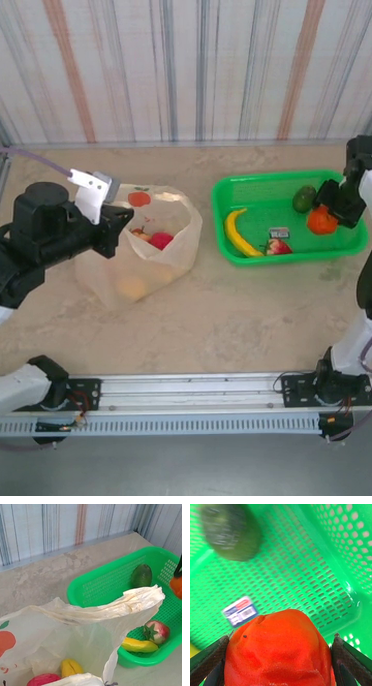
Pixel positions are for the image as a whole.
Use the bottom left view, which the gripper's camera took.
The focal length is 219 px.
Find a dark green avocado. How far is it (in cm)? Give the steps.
Location: (141, 575)
Opposite edges: (130, 576), (152, 576)
Apparent span = 152 - 130 = 22 px
Real span ~ 6.0 cm
Depth = focal length * real span / apparent span = 219 * 6.0 / 22 = 59.7 cm
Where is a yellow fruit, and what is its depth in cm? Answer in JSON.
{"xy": [69, 667], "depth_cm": 43.6}
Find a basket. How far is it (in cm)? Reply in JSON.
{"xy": [107, 583], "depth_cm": 58.0}
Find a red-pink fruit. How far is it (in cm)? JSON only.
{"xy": [158, 631], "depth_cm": 51.1}
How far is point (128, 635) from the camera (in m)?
0.550
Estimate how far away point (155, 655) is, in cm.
42.2
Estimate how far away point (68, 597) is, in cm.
47.4
